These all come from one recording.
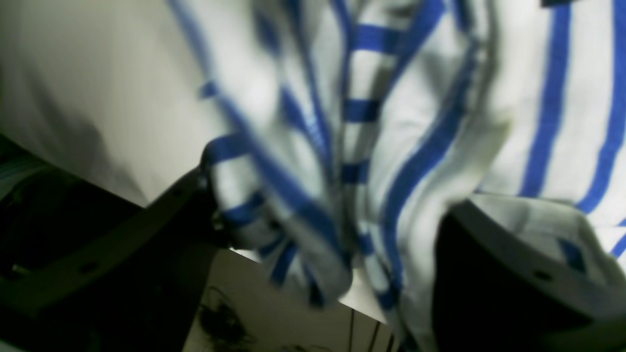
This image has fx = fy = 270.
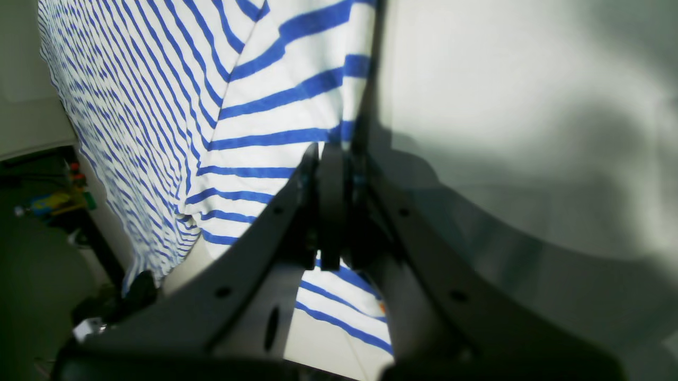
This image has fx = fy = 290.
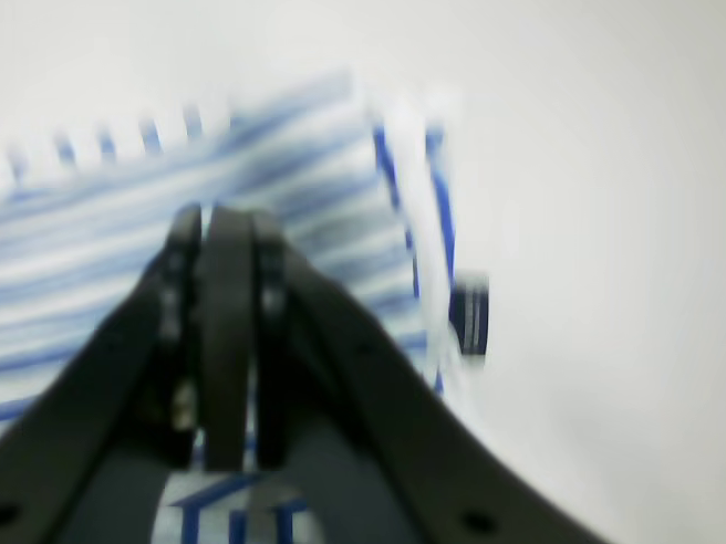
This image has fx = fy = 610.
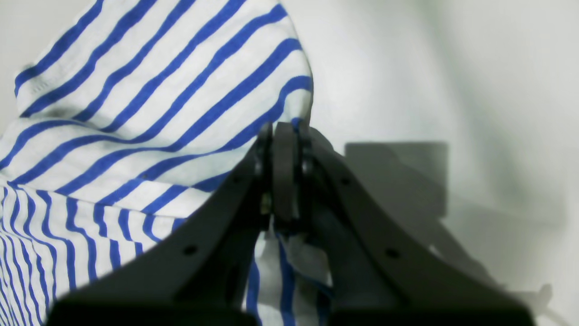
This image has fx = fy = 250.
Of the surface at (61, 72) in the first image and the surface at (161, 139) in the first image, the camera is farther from the surface at (61, 72) in the first image.
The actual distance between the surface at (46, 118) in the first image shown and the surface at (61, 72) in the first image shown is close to five inches.
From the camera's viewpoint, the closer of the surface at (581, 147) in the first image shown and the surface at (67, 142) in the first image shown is the surface at (581, 147) in the first image shown.
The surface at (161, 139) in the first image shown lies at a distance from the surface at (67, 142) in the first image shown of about nine inches.
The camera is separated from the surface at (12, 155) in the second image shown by twenty-one inches.
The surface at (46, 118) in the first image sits fifteen inches from the camera.
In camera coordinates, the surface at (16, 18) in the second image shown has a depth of twenty-one inches.
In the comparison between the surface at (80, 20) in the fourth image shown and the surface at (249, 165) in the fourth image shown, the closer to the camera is the surface at (249, 165) in the fourth image shown.
